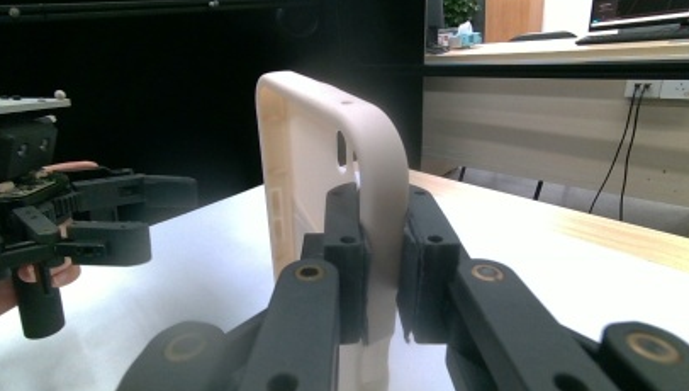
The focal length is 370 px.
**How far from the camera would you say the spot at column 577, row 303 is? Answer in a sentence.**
The photo places the spot at column 577, row 303 at a depth of 28.6 centimetres.

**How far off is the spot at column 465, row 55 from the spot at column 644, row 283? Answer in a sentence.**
A straight line from the spot at column 644, row 283 to the spot at column 465, row 55 would be 133.1 centimetres long.

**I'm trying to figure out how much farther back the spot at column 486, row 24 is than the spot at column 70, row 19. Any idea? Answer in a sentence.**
Relative to the camera, the spot at column 486, row 24 is deeper than the spot at column 70, row 19 by 325.3 centimetres.

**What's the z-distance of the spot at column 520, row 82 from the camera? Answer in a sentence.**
The camera is separated from the spot at column 520, row 82 by 138.7 centimetres.

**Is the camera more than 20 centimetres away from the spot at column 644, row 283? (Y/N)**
Y.

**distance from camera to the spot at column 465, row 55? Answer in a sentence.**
Judging by eye, the spot at column 465, row 55 is 144.8 centimetres from the camera.

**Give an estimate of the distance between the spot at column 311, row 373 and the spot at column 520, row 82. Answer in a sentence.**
The spot at column 520, row 82 lies at a distance from the spot at column 311, row 373 of about 156.3 centimetres.

